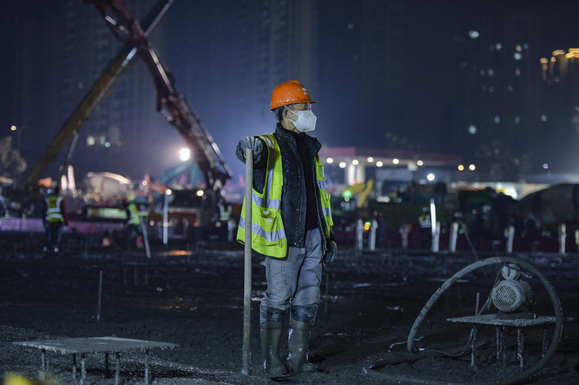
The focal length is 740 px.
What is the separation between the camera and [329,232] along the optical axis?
5.82 metres

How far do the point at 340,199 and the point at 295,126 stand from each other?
28.3m

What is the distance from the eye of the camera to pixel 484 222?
28.9 metres

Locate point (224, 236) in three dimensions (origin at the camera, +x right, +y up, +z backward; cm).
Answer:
(-251, -170, -2855)

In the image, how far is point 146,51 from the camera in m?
29.1

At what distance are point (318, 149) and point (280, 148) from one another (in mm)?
386

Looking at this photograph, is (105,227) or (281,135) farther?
(105,227)

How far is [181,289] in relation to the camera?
12594 mm

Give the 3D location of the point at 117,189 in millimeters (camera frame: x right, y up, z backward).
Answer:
(-15892, 278, -68188)

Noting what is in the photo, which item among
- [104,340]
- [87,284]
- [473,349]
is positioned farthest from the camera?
[87,284]

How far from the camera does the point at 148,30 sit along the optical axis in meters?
30.7

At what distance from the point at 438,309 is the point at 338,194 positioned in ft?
156

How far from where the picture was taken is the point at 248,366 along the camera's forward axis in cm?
523

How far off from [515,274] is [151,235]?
25804mm

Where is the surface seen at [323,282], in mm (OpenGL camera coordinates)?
(626, -1662, -13570)

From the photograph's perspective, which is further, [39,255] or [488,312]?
[39,255]

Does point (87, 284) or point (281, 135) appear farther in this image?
point (87, 284)

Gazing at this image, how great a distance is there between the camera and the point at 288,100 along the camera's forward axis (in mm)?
5832

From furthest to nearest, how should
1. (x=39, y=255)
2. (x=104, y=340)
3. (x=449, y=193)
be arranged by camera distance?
(x=449, y=193) > (x=39, y=255) > (x=104, y=340)

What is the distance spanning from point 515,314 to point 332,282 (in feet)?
27.9

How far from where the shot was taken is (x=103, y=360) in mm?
5387

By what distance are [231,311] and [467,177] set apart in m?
72.1

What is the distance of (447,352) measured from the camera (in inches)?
246
